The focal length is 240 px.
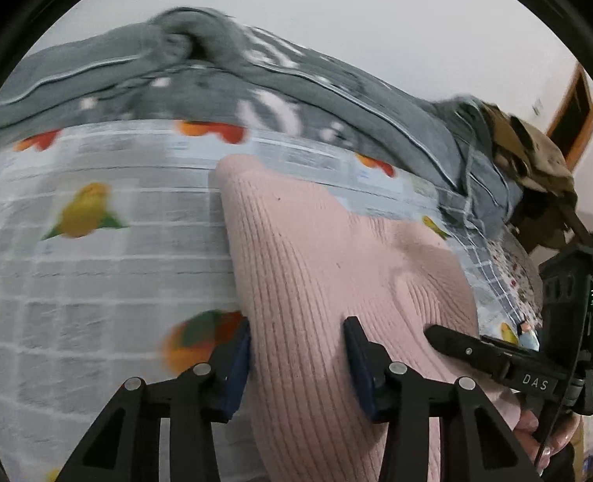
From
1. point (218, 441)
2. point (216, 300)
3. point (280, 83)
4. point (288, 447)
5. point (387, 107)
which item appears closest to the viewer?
point (288, 447)

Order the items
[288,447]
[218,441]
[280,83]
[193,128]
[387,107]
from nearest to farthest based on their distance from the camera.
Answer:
1. [288,447]
2. [218,441]
3. [193,128]
4. [280,83]
5. [387,107]

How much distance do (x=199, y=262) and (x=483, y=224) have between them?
56.1 cm

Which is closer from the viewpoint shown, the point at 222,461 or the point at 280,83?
the point at 222,461

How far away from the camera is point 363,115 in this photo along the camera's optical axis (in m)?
0.338

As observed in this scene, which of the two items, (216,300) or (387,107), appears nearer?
(216,300)

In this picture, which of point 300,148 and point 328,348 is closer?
point 328,348

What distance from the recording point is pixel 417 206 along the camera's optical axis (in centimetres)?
38.3

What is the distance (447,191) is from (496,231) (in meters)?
0.247

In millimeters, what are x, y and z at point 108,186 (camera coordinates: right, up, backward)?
(-180, 57, -176)

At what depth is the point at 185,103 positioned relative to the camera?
0.246 metres

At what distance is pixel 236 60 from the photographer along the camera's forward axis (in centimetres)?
26.1

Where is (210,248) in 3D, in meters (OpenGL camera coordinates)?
(-0.069, -0.005, -0.185)

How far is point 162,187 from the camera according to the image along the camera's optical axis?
0.201m

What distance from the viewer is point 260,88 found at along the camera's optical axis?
28.6 cm

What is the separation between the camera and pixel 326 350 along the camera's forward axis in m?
0.091

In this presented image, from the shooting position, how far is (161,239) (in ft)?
0.565

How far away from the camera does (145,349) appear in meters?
0.110

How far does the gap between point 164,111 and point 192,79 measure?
0.185 feet

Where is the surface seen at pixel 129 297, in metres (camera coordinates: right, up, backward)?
(-0.111, -0.035, -0.128)

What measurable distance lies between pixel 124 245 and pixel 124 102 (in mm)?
219

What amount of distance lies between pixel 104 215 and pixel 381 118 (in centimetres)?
40.2

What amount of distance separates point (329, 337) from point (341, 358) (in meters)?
0.011
